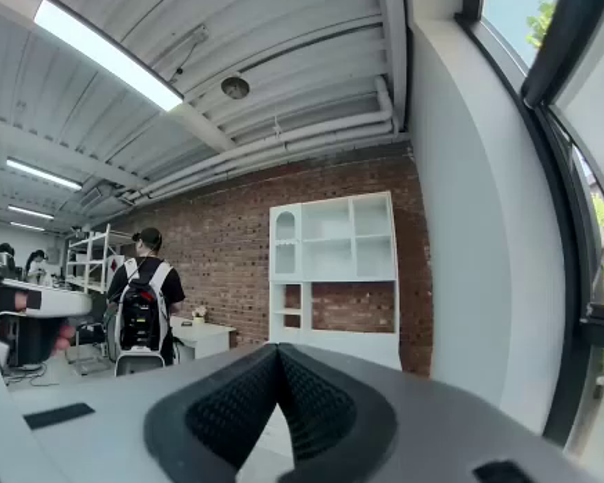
How far is the hutch at [335, 287] to the surface at [228, 82]? [feet] Write numbers in words.
Answer: six feet
distance from camera to the hutch at [335, 287]? [feet] Write numbers in words.
Answer: six feet
How far from the camera would you say the surface at [228, 82] is? [feet] Write numbers in words.
Answer: four feet
Say the depth of the surface at [173, 287]. [feet] Write numbers in words.
Answer: four feet
How far is the surface at [188, 250] from me, looking through this camera? [feet] Write numbers in words.
Answer: eight feet
Depth of the surface at [285, 163] from the viewer? [feet] Write numbers in words.
Answer: seven feet
